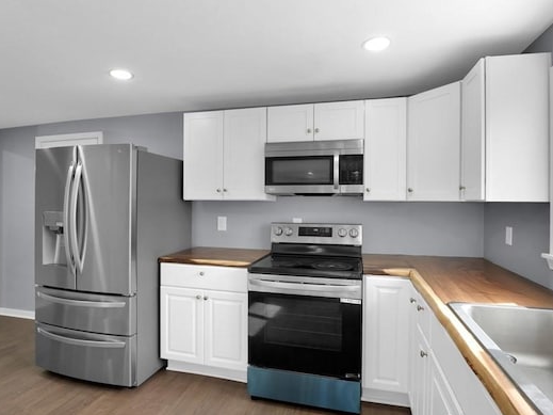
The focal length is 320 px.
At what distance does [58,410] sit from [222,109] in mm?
2619

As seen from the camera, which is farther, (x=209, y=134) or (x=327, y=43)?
(x=209, y=134)

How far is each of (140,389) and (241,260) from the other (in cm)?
121

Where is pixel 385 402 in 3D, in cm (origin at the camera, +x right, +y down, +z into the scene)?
(75, 134, 221)

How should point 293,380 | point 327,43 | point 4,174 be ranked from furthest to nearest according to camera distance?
point 4,174 → point 293,380 → point 327,43

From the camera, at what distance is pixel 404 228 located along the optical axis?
2685 mm

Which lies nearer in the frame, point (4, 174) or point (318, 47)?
point (318, 47)

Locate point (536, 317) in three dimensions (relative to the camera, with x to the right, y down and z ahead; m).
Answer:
(1.02, 0.43, 1.24)

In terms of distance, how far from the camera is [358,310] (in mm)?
2033

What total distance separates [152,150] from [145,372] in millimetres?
2030

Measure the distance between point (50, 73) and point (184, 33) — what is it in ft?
3.98

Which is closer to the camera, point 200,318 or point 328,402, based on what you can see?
point 328,402

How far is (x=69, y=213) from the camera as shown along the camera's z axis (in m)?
2.40

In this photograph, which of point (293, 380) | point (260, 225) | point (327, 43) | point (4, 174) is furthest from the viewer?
point (4, 174)

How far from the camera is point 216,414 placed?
6.94ft

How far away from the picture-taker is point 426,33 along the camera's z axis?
1669 millimetres

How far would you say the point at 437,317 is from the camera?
4.31 feet

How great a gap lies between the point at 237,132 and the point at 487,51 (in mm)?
1799

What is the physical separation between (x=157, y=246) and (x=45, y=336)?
3.69ft

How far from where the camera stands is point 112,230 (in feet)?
7.69

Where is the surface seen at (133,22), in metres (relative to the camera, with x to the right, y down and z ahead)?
(-0.71, -0.92, 1.59)

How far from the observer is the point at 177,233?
2.87 metres

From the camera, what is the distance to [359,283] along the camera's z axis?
80.2 inches
